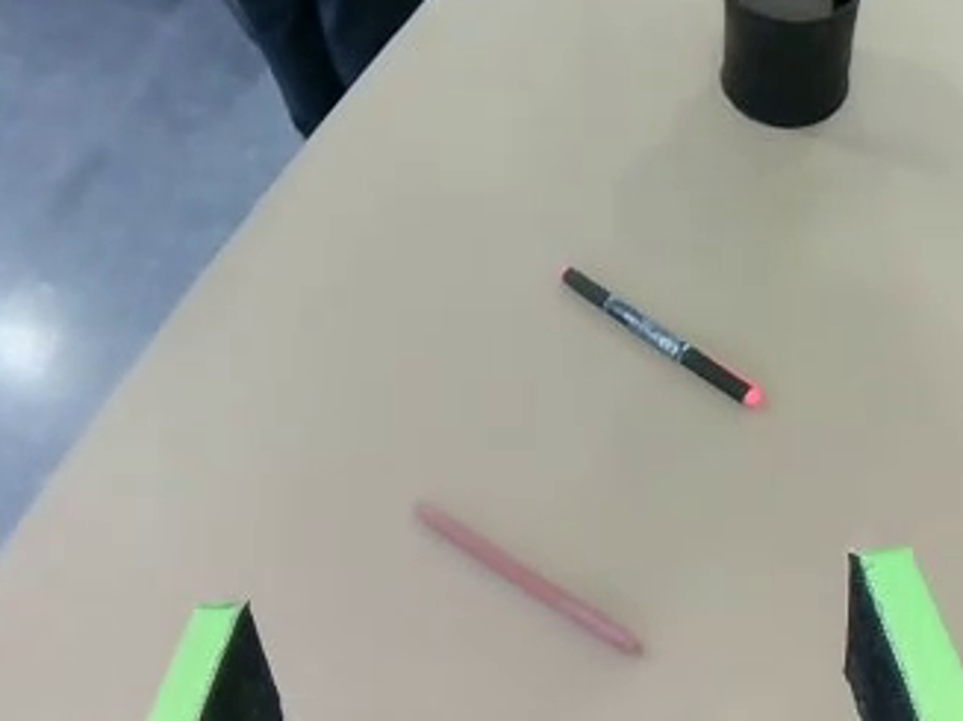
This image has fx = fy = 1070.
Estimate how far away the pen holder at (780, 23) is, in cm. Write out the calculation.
True size: about 7.4 cm
Opposite edges: (725, 23), (855, 23)
Size in pixels = 855 - 725 = 130 px
Depth = focal length * true size / size in pixels = 1070 * 7.4 / 130 = 60.9 cm
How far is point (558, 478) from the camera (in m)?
0.56
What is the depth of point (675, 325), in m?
0.60
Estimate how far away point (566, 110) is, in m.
0.67
